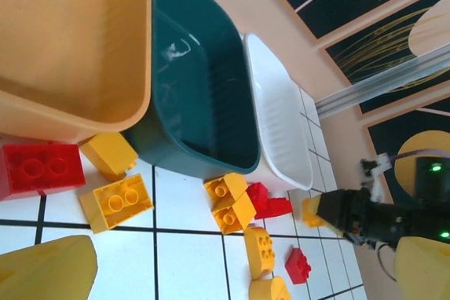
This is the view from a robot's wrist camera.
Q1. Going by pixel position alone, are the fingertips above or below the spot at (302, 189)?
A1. Below

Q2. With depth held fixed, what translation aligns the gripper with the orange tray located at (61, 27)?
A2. 165 millimeters left, 39 millimeters up

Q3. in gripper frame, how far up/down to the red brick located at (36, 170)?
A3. 36 millimeters down

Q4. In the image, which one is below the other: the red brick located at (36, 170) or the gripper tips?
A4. The gripper tips

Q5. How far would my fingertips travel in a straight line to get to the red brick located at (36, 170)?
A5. Around 173 millimeters

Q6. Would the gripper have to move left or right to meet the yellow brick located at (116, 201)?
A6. Left

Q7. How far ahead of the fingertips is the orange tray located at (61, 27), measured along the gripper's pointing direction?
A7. Around 224 millimeters

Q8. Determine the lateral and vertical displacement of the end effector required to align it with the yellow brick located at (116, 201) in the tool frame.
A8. 100 millimeters left, 82 millimeters down

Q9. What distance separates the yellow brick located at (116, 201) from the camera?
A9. Around 246 millimeters

